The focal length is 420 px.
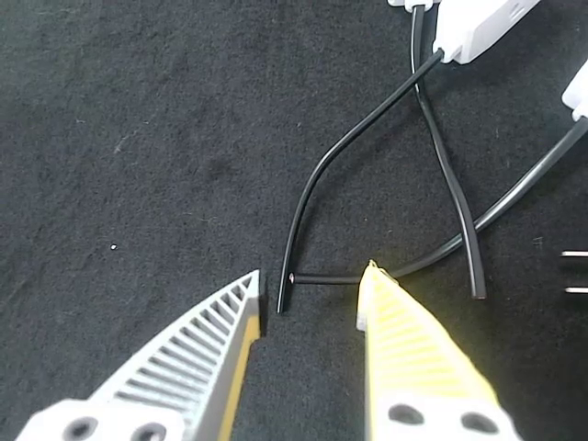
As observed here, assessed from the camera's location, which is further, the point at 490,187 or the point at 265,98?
the point at 265,98

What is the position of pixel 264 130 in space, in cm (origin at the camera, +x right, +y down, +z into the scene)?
(-0.9, -4.0, 19.5)

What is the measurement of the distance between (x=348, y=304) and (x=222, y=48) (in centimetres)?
13.9

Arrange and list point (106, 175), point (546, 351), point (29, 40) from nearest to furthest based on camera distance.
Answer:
1. point (546, 351)
2. point (106, 175)
3. point (29, 40)

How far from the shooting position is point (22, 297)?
200mm

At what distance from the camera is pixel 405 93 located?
6.90 inches

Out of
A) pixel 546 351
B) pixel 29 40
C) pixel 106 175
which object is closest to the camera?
pixel 546 351

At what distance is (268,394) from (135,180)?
0.380 feet

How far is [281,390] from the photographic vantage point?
0.166m

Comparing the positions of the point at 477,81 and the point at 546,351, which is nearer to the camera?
the point at 546,351

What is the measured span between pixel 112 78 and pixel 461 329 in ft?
0.670

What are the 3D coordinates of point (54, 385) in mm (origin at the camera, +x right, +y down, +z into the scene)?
(-102, 75, 186)

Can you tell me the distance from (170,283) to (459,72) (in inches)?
6.19

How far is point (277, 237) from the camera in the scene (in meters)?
0.181

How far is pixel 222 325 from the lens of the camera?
0.103m

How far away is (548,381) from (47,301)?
211 mm

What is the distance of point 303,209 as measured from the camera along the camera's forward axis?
18.0 cm

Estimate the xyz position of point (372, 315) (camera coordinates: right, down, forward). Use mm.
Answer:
(23, 26, 108)

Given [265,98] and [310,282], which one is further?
[265,98]

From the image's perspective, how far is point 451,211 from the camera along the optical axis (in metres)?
0.169

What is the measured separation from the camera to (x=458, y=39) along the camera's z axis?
16.7 cm

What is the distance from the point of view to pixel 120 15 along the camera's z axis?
0.229m

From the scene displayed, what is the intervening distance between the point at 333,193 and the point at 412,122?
4.6cm
